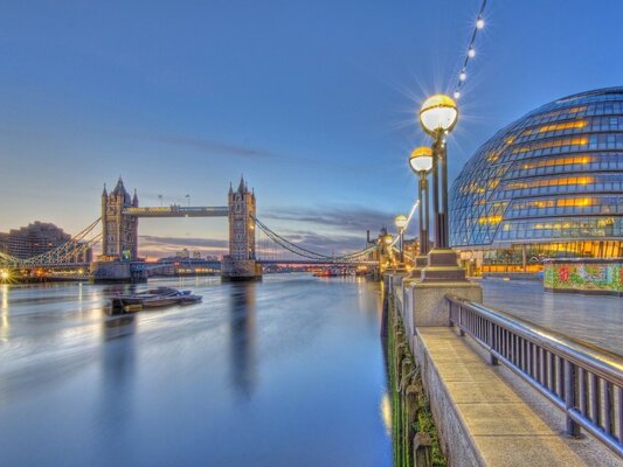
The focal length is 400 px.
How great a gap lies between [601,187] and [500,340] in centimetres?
7410

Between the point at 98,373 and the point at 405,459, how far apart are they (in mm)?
13449

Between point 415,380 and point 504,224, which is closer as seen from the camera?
point 415,380

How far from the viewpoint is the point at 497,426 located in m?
2.95

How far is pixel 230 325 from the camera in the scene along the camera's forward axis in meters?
29.5

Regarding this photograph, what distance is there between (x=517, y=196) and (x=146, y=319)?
62.7 m

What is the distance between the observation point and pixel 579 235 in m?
63.4

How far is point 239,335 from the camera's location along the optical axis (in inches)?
986

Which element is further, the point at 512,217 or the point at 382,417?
the point at 512,217

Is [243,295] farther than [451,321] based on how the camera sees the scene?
Yes

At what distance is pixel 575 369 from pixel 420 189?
447 inches

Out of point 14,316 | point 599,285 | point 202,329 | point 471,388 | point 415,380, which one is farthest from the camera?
point 14,316

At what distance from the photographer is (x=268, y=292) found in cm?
6895

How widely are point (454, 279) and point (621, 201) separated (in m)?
73.6

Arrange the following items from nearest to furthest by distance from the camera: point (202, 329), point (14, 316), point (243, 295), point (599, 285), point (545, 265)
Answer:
point (599, 285) → point (545, 265) → point (202, 329) → point (14, 316) → point (243, 295)

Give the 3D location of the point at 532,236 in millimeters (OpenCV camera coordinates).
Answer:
(36955, 500, 66219)

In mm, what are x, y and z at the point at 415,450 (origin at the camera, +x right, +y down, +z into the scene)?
(1056, 2199, 4045)

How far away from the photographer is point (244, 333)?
2605cm

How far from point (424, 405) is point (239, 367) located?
40.7 feet

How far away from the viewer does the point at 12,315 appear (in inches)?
1423

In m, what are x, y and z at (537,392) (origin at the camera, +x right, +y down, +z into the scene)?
(2.09, 1.48, 3.66)

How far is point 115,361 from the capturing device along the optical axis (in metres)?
17.7

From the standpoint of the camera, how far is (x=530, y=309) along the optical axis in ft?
37.8
